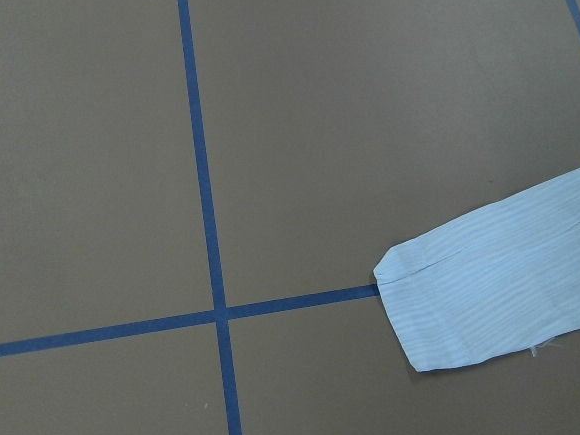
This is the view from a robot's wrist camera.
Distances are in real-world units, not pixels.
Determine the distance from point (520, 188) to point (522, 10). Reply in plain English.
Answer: approx 19.5 centimetres
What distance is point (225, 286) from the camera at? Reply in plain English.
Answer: It's about 39.1 centimetres away.
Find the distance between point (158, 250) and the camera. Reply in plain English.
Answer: It's 39.6 centimetres away.
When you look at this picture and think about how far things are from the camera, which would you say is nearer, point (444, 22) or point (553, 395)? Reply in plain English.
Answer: It's point (553, 395).
